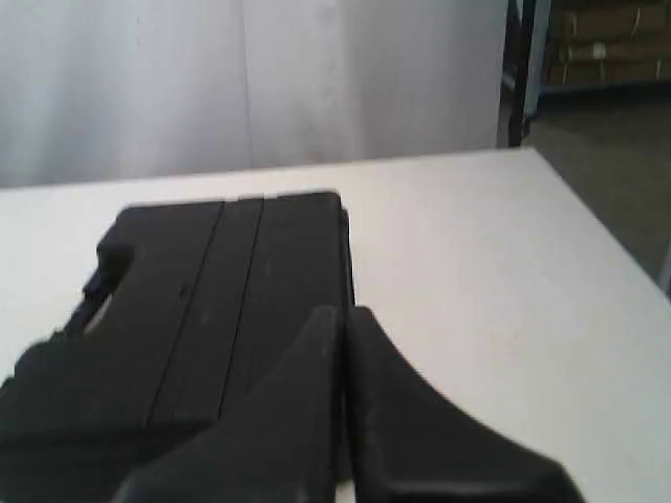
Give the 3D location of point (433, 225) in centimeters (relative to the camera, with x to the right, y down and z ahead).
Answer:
(10.6, -0.5, 55.1)

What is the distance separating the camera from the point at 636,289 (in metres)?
0.441

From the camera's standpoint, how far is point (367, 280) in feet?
1.565

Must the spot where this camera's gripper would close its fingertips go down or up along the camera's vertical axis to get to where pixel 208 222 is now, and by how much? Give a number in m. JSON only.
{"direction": "up", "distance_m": 0.041}

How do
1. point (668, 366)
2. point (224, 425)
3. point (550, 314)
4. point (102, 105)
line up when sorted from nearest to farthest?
point (224, 425)
point (668, 366)
point (550, 314)
point (102, 105)

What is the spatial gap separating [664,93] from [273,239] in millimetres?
2847

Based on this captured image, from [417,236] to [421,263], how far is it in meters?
0.050

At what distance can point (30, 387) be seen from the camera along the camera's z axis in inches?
12.27

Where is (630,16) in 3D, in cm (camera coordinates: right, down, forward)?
(134.3, -97.2, 236.1)

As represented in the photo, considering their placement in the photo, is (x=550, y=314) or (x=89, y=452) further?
(x=550, y=314)

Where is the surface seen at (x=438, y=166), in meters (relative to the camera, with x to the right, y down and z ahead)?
(0.138, -0.085, 0.683)

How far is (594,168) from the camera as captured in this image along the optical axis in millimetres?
1998

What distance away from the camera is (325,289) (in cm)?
37.3

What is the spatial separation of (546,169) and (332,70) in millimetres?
333

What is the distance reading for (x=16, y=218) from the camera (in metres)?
0.629

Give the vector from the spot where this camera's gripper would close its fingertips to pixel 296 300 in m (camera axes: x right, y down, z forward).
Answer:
(-0.028, 0.016, 0.244)

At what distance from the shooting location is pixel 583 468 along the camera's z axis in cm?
30.7

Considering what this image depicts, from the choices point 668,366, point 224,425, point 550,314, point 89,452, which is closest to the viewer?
point 224,425

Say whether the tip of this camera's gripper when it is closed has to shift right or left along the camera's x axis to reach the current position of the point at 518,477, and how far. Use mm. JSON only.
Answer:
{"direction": "right", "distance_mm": 17}

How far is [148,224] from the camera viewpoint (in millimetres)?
474

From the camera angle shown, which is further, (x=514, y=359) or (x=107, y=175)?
(x=107, y=175)

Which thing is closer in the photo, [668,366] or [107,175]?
[668,366]

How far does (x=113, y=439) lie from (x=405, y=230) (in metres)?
0.349

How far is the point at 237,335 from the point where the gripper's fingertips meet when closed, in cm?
22.9

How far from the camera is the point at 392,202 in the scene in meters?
0.602

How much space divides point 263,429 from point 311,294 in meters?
0.301
